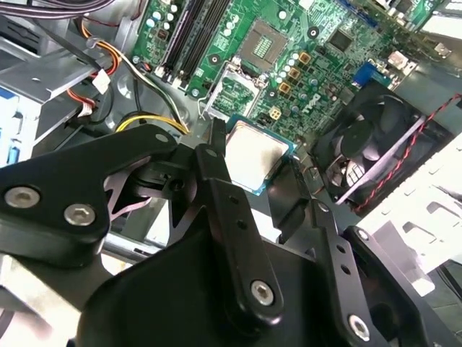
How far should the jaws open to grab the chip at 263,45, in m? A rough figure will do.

0.04 metres

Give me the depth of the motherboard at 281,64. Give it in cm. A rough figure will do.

31 centimetres

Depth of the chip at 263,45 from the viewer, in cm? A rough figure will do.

30 centimetres

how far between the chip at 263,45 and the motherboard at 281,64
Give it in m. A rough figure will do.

0.03 metres

